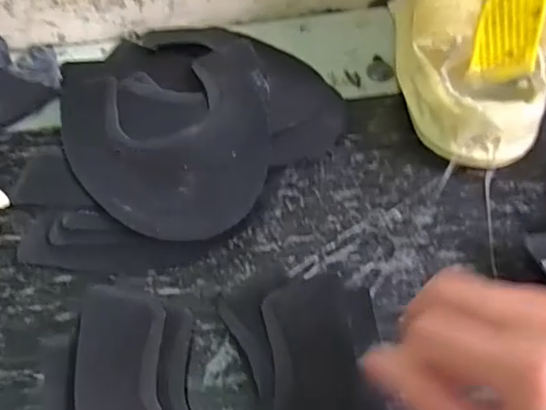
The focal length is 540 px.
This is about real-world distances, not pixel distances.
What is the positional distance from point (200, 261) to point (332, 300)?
0.307 ft

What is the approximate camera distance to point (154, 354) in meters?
0.330

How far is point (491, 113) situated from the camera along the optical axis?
383 mm

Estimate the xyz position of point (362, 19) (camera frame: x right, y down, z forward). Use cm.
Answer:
(8.3, -18.0, 53.8)

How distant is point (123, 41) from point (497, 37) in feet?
1.039

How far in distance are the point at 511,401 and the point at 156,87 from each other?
32.4cm

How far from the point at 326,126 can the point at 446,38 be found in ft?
0.358

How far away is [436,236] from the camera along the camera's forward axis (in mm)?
402

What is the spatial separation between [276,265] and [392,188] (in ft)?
0.353

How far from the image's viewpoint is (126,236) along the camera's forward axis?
1.223 feet

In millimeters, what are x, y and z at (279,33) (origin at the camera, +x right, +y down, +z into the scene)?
(3, -162, 512)

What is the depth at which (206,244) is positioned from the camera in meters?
0.382

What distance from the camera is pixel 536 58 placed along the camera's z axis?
0.397 meters

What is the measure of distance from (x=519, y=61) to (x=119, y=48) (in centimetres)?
33.2

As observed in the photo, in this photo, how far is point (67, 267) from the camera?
0.364m

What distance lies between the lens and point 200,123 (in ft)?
1.334

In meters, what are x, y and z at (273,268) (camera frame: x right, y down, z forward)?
(-0.002, 0.044, 0.378)

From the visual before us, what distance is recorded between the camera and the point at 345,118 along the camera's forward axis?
1.453ft
